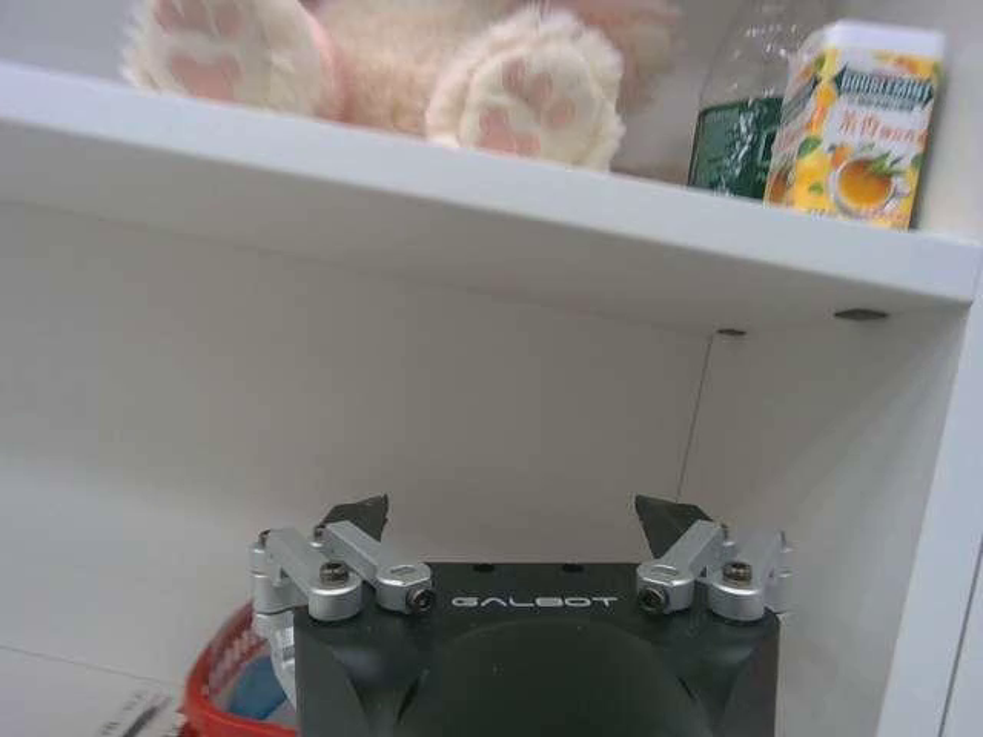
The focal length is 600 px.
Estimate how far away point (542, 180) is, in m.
0.18
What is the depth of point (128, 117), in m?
0.19
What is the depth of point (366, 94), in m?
0.27
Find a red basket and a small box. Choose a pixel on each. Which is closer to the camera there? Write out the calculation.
Red basket: pixel (237, 644), depth: about 32.1 cm
Small box: pixel (851, 138), depth: about 21.0 cm
Compare the depths: 21.0 < 32.1
Answer: small box
